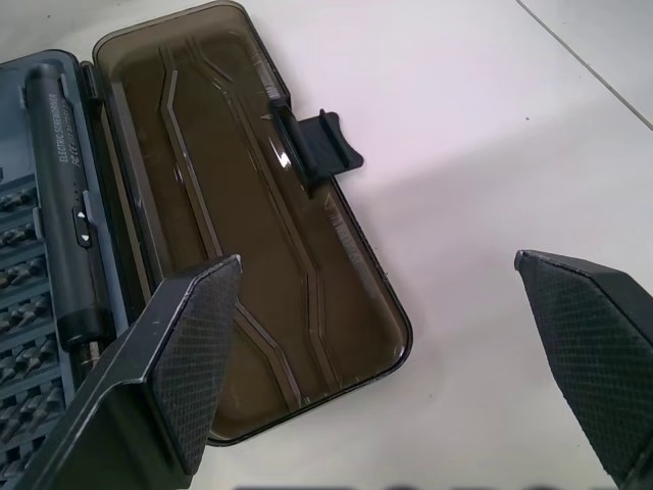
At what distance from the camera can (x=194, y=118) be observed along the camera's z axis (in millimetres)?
197

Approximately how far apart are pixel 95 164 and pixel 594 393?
195 millimetres

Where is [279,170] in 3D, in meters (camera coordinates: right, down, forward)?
(-0.019, -0.033, 0.182)

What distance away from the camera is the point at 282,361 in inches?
5.67

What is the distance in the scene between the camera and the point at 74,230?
15.7 centimetres

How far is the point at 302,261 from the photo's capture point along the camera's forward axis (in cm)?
16.3

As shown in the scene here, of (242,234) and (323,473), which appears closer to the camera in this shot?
(323,473)

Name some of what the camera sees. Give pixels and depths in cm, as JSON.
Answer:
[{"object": "slim driver", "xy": [63, 204], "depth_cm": 16.1}]

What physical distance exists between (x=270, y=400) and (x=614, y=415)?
0.328 feet

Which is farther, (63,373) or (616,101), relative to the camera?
(616,101)

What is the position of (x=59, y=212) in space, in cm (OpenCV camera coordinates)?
(-10.4, -1.3, 15.9)

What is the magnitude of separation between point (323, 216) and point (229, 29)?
0.435 ft

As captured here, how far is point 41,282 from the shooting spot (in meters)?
0.156

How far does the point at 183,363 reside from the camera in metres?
0.067

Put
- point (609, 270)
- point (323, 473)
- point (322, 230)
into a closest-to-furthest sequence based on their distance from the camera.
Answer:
1. point (609, 270)
2. point (323, 473)
3. point (322, 230)

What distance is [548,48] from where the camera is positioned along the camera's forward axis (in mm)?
230

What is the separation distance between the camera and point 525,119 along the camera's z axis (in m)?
0.204

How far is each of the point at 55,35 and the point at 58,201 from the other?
0.142m
